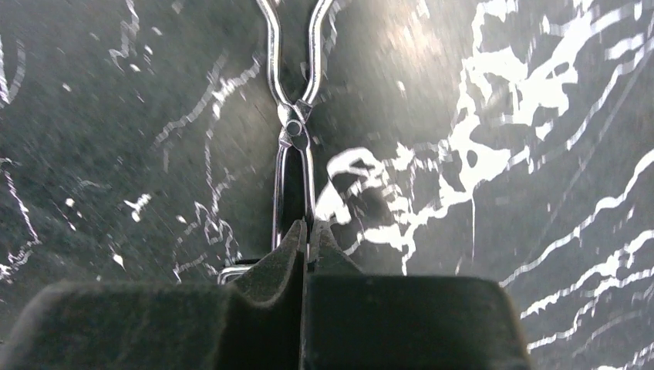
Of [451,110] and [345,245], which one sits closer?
[451,110]

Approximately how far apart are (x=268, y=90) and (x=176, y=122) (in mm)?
40

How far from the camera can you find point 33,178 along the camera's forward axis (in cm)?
14.6

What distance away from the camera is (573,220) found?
14.9 centimetres

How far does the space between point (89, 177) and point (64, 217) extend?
27mm

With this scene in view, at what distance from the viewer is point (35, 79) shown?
128 millimetres

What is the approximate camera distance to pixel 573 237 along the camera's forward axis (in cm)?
15.3

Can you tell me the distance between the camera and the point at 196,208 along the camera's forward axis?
15.0cm

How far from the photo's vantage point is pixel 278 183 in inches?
5.68

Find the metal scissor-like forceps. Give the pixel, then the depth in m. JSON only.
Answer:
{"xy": [291, 127], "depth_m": 0.134}

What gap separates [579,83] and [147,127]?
16.9 centimetres

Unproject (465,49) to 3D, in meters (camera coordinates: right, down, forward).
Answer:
(0.050, -0.050, 0.120)

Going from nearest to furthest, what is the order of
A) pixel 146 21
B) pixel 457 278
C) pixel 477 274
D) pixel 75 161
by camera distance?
pixel 457 278 → pixel 146 21 → pixel 75 161 → pixel 477 274

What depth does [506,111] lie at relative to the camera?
12.9cm

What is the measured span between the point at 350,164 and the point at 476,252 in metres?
0.075

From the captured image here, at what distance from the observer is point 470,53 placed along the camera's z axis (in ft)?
0.396

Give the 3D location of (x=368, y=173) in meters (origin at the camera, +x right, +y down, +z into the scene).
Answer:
(0.017, -0.006, 0.142)

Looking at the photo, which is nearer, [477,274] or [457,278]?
[457,278]
